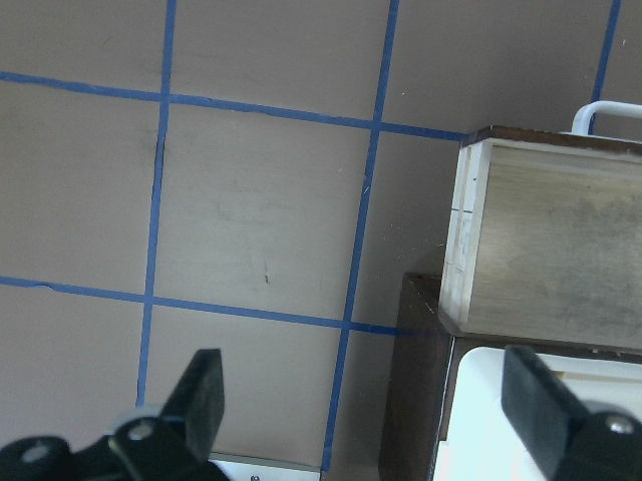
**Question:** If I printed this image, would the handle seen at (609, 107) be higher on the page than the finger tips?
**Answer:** yes

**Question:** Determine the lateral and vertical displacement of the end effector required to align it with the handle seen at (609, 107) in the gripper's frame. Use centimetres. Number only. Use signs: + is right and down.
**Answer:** (20.8, -9.7)

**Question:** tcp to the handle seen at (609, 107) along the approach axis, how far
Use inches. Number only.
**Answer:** 9.7

